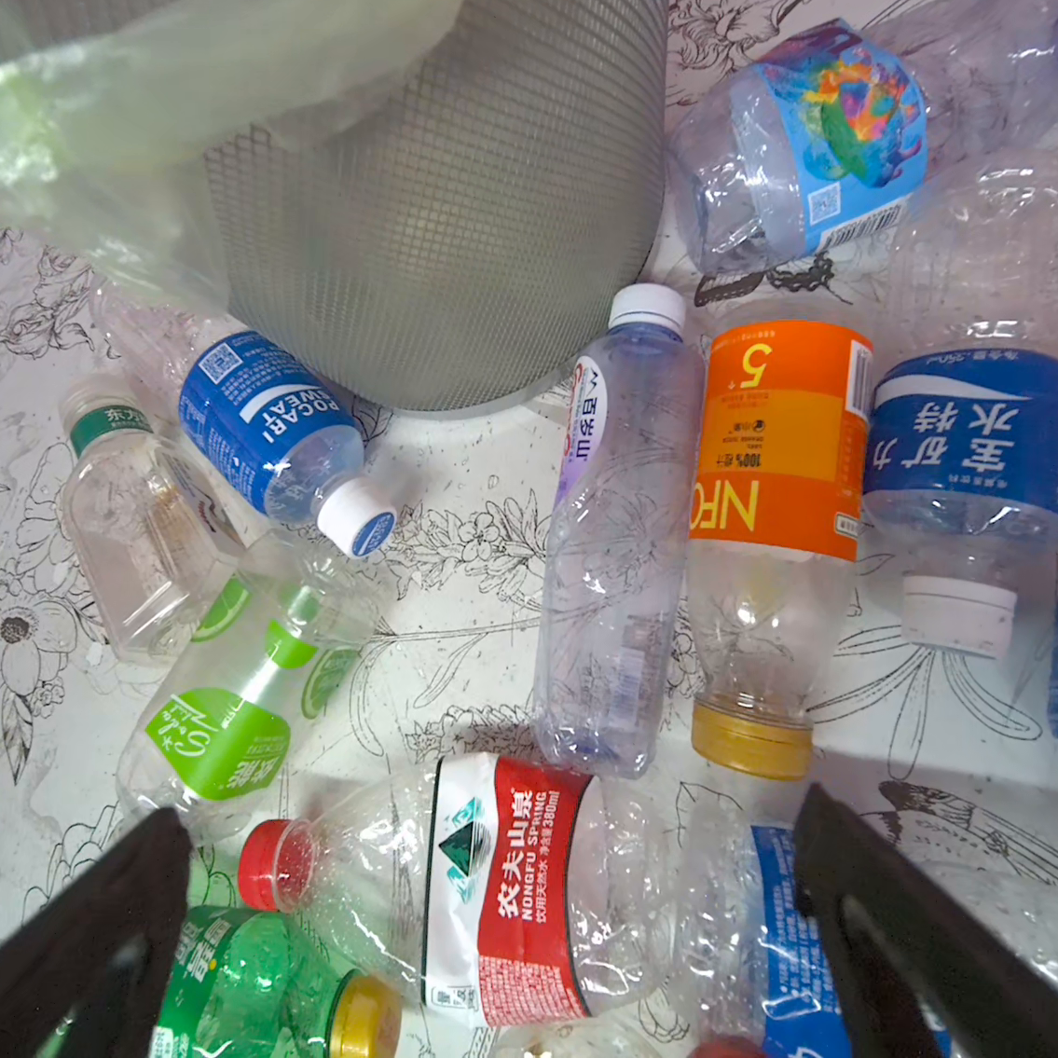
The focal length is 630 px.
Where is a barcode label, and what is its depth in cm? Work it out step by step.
Location: (859, 388)
Edges: (858, 415), (862, 344)
Size in pixels = sqrt((862 - 858)^2 + (415 - 344)^2) = 71 px
Actual size: about 2.4 cm
Distance from the camera = focal length * actual size / size in pixels = 630 * 2.4 / 71 = 21.3 cm
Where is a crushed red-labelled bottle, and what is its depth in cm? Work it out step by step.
Location: (481, 877)
Edges: (247, 840), (673, 927)
Size in pixels = sqrt((673 - 247)^2 + (927 - 840)^2) = 435 px
Actual size: about 17.2 cm
Distance from the camera = focal length * actual size / size in pixels = 630 * 17.2 / 435 = 24.9 cm
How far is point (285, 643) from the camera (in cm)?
26.3
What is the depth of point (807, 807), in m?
0.095
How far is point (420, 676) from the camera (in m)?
0.302
